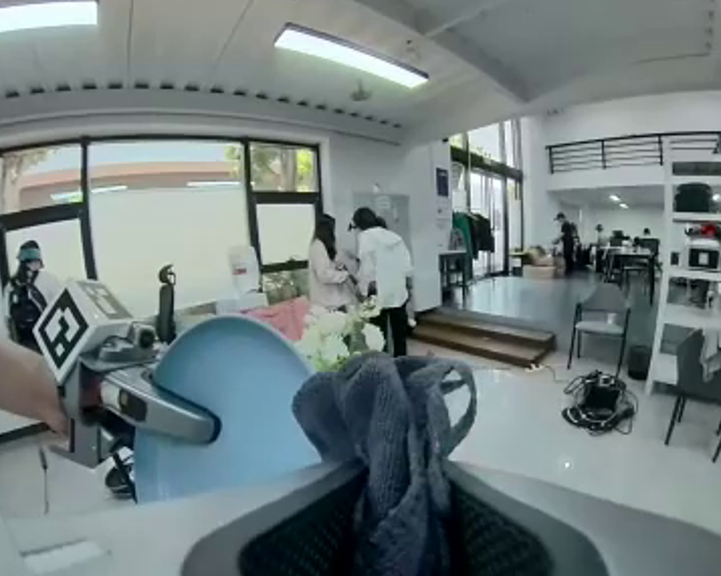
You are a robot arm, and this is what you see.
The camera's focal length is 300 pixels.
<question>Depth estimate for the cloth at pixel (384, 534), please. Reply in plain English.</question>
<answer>I'd estimate 0.08 meters.</answer>
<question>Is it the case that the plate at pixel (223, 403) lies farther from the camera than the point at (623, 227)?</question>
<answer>No</answer>
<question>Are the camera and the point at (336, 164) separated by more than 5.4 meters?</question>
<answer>No</answer>
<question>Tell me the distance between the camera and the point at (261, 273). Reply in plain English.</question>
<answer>About 3.55 meters.</answer>
